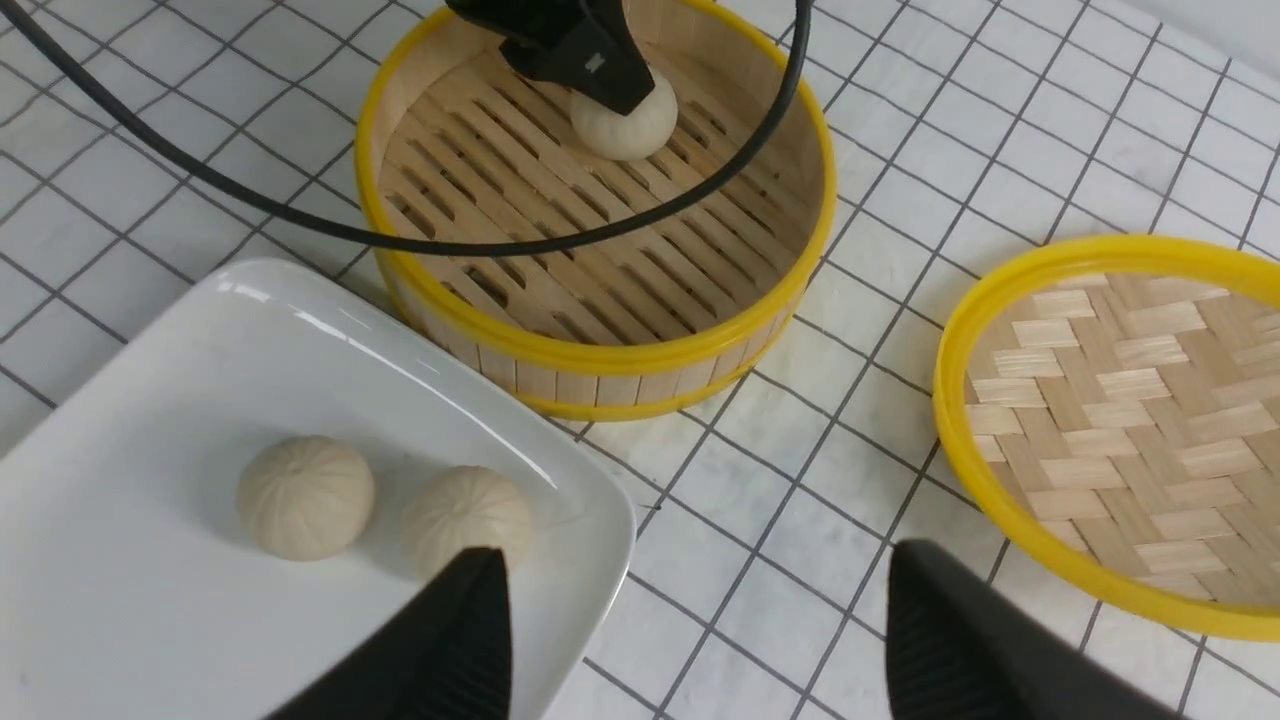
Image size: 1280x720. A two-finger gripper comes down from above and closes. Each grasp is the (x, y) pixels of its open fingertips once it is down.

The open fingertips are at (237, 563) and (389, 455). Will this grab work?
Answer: Yes

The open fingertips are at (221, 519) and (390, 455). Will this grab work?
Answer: Yes

